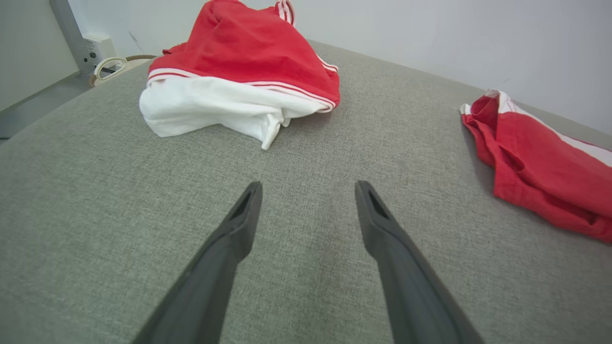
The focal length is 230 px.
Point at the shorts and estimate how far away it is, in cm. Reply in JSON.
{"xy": [540, 172], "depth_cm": 17.3}
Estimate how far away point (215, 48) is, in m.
0.195
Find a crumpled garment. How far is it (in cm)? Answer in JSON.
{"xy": [238, 58], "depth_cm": 19.2}
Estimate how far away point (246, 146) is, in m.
0.181
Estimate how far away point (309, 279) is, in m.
0.132
